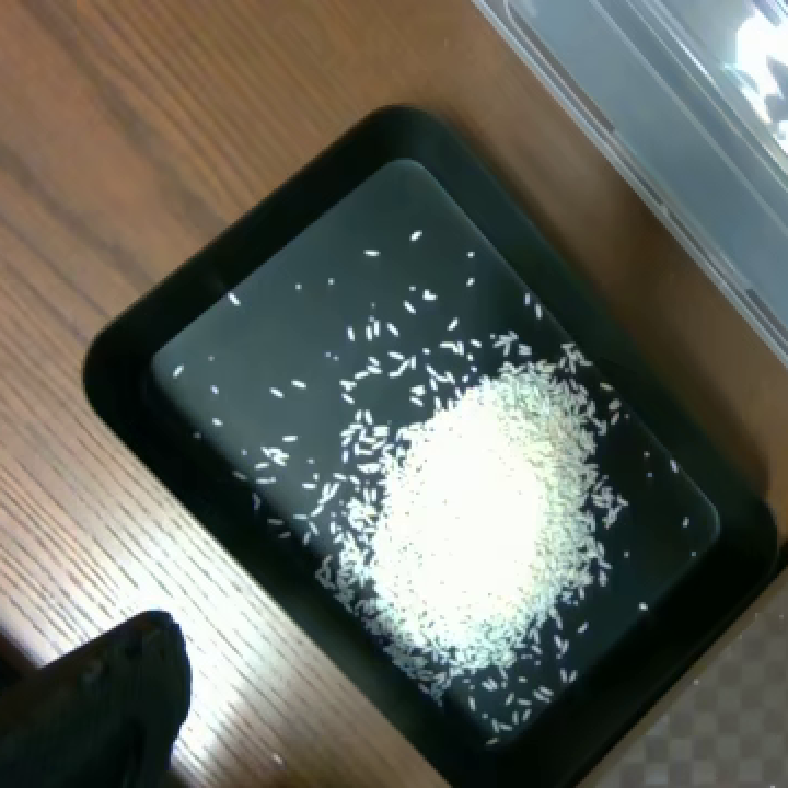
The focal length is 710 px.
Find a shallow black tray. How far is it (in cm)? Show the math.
Pixel: (694, 570)
Opposite edges: (232, 227), (666, 685)
Span in the image = √((666 - 232)² + (685 - 227)²) = 631 px
Real span ≈ 29.1 cm
Depth = focal length · real span / span in the image = 710 · 29.1 / 631 = 32.7 cm
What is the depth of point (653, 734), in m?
0.35
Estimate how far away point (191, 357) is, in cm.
32.3
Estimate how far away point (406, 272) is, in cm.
33.7
